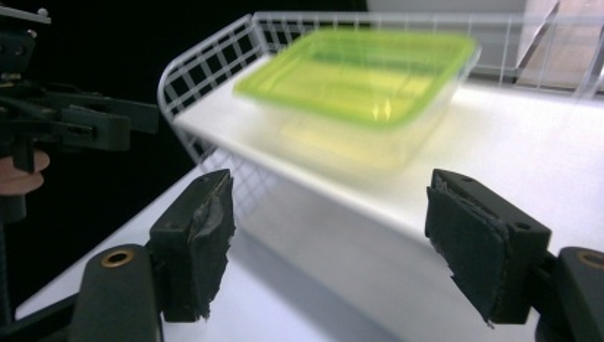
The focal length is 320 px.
the spot at <352, 250> camera depth (inches): 15.3
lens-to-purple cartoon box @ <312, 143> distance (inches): purple cartoon box not found
nearer item, the spot at <367, 50> vs the spot at <376, 297>: spot at <367, 50>
